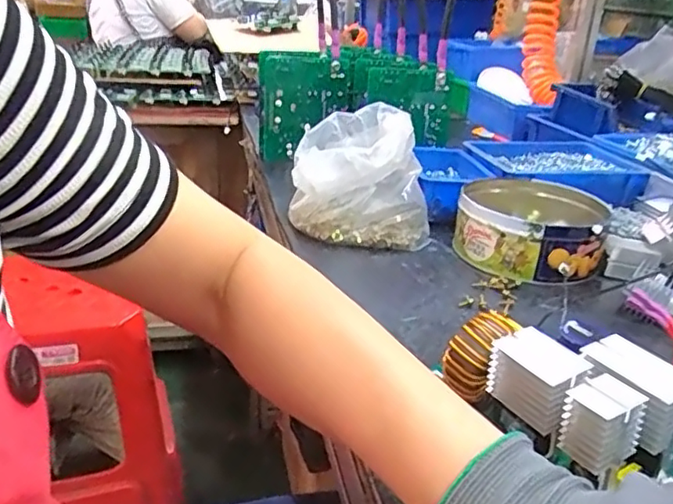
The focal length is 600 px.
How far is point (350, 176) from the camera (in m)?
0.61
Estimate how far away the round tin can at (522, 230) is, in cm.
63.0
